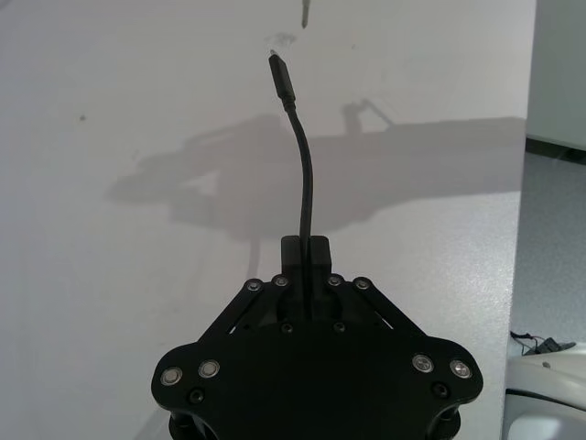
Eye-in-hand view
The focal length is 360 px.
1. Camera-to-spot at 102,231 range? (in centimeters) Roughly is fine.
25
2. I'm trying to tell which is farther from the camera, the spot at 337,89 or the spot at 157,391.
spot at 337,89
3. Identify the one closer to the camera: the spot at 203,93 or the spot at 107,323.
spot at 107,323
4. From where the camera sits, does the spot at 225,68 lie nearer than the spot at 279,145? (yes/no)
No
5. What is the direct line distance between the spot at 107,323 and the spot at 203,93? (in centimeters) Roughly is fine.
19
